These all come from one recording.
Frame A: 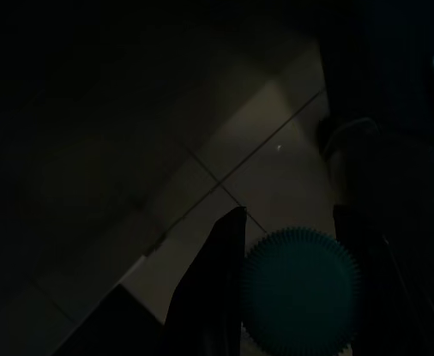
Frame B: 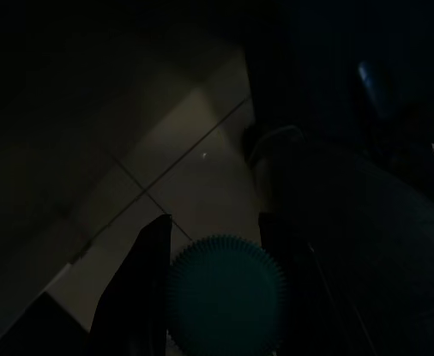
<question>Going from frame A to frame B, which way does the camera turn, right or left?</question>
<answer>right</answer>
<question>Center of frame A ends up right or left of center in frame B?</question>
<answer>left</answer>
